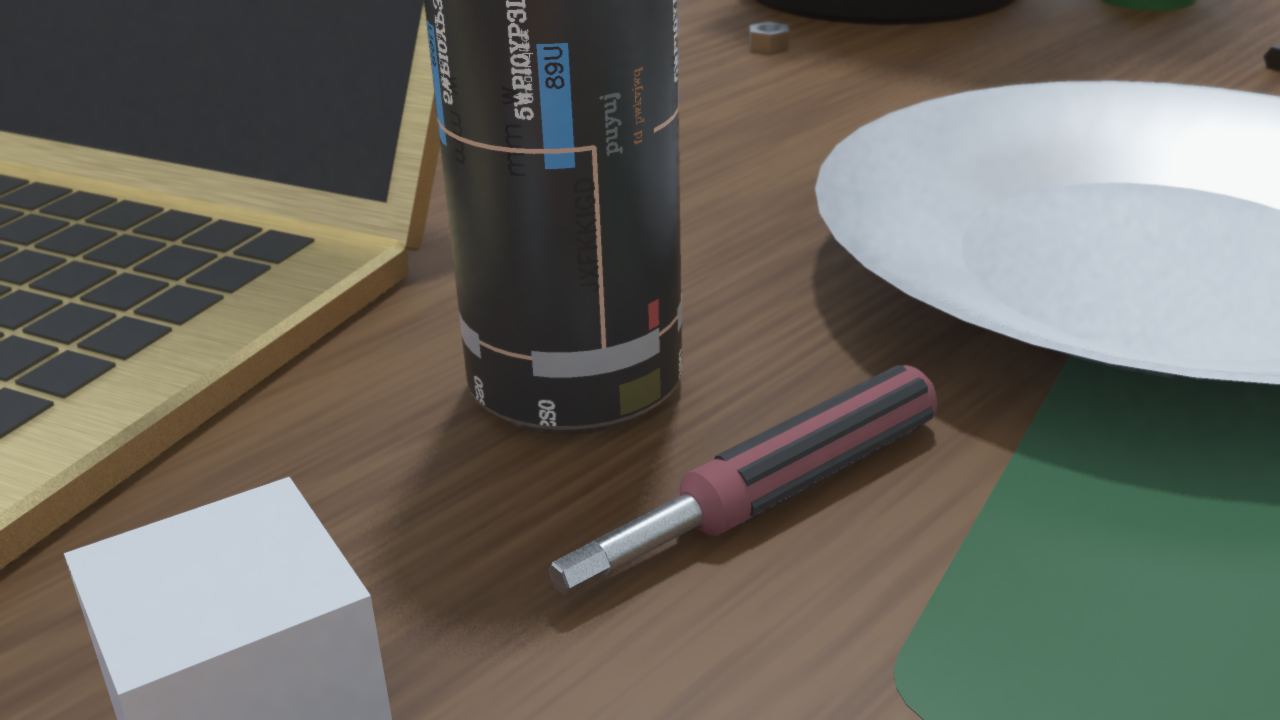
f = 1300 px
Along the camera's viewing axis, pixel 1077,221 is 39 centimeters out.
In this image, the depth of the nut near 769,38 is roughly 55 centimeters.
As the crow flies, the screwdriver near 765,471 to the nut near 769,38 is 32 centimeters.
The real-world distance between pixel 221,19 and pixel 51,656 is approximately 22 centimeters.
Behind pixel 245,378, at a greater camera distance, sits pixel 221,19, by 8 centimeters.
